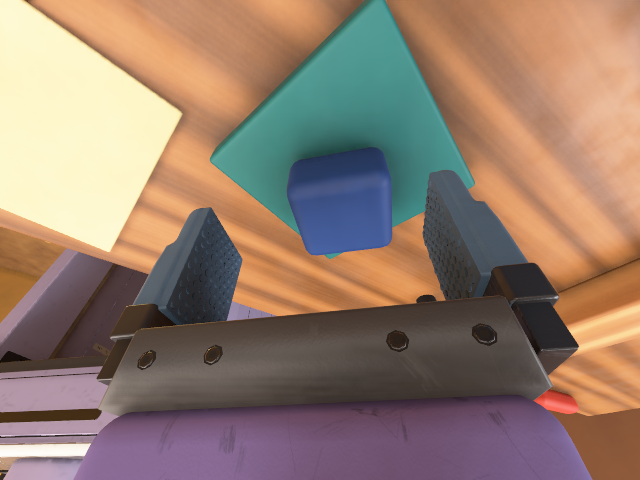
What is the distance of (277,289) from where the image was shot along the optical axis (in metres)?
0.32

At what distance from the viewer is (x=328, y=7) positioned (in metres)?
0.14

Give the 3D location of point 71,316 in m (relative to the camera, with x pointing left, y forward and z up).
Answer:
(0.712, 0.787, -0.219)

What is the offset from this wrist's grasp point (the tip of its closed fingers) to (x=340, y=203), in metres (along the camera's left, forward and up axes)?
(-0.011, 0.023, 0.012)

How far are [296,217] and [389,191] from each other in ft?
0.18

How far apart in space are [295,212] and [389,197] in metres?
0.06

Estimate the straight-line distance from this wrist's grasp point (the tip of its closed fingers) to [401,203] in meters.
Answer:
0.09

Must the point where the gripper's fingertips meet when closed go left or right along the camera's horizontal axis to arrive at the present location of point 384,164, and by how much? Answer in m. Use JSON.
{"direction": "right", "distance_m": 0.035}

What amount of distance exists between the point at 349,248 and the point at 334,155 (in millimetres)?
60

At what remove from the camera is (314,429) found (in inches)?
2.00

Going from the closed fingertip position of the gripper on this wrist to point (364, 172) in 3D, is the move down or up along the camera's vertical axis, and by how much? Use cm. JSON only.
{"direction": "up", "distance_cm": 2.8}

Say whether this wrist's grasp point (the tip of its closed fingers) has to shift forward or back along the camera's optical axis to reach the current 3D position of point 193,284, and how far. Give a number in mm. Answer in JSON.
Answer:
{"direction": "back", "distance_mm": 27}

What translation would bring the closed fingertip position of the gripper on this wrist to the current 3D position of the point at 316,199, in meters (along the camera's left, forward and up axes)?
(0.003, 0.021, 0.014)

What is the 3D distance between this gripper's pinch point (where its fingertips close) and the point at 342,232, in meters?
0.04

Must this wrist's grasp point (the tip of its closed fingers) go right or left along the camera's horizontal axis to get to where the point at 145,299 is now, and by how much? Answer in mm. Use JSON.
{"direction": "left", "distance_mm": 59}

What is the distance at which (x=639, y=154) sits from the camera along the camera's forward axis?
0.626ft

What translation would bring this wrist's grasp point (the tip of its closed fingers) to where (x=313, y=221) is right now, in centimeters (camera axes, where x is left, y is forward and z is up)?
(0.5, 3.3, 0.3)

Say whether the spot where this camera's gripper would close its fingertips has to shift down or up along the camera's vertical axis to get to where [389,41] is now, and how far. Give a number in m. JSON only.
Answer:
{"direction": "up", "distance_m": 0.086}

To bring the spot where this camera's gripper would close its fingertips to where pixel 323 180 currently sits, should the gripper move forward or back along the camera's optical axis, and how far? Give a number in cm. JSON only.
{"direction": "forward", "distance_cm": 1.9}

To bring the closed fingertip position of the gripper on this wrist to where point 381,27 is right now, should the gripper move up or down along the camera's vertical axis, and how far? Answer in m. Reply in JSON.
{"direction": "up", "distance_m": 0.090}
